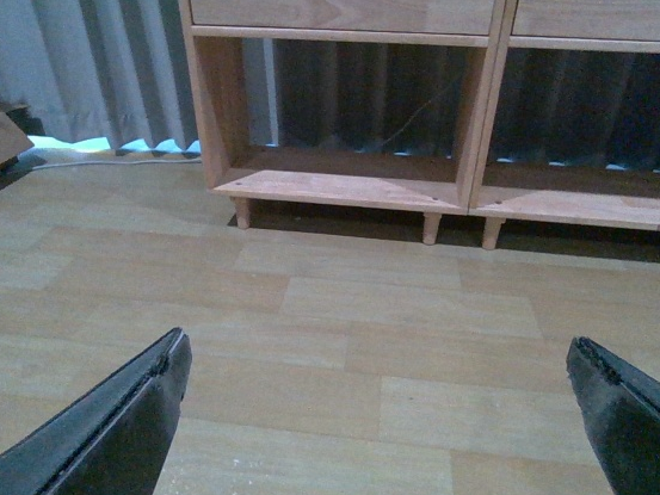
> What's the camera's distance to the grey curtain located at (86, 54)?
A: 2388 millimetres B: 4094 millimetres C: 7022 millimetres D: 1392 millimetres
D: 1392 millimetres
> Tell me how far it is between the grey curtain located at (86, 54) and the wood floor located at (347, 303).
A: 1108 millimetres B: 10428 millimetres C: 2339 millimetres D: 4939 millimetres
A: 1108 millimetres
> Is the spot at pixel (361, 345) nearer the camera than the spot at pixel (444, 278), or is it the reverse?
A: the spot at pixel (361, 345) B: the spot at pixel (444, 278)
A: the spot at pixel (361, 345)
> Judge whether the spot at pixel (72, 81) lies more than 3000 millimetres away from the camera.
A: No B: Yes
A: No
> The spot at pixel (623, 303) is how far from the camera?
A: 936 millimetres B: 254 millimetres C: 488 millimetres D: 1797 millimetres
A: 936 millimetres
